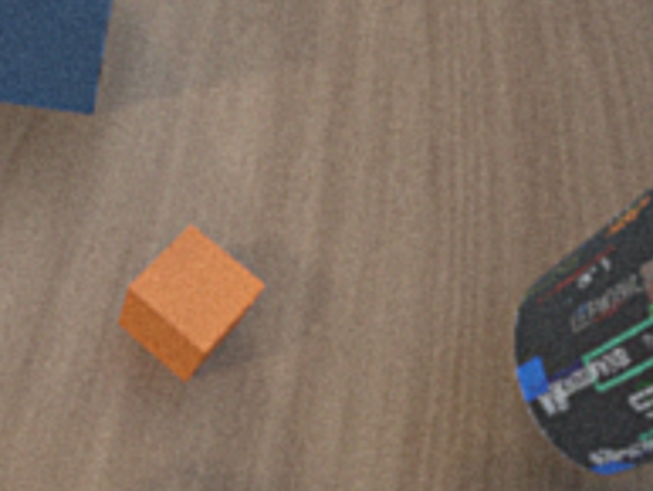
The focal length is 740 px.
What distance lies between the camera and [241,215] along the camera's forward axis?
207 millimetres

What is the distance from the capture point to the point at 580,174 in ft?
0.88

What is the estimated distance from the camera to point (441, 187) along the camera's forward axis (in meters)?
0.24

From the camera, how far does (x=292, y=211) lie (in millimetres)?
213

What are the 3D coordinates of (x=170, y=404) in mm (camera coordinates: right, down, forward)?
(-37, 39, 175)

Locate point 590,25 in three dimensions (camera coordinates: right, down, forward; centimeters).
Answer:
(12.4, -9.8, 32.0)

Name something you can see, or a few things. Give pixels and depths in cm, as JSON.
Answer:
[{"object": "block", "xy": [187, 303], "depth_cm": 16.4}]

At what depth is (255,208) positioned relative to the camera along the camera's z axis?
209 millimetres

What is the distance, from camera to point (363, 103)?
0.24m

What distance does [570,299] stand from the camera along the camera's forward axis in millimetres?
193

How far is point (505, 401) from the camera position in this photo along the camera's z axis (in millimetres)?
211
